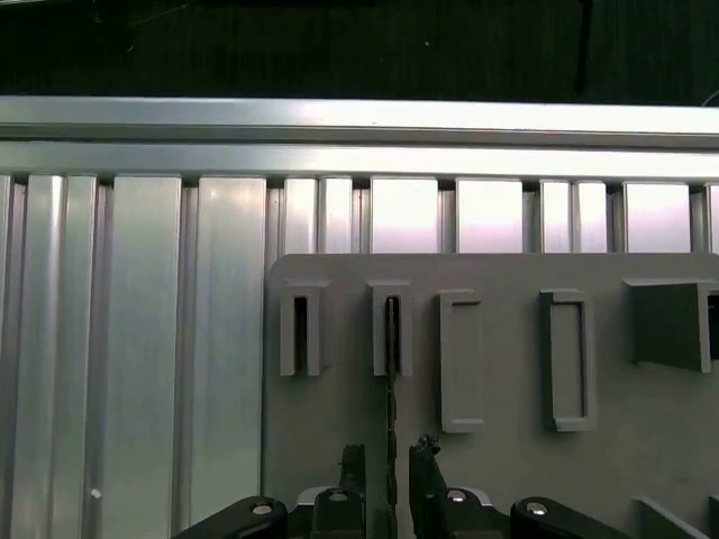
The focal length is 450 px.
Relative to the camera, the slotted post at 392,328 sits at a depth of 170 mm.
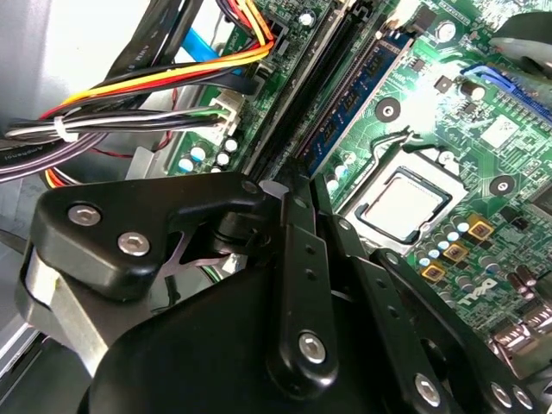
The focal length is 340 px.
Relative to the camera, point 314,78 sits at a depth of 152 mm.
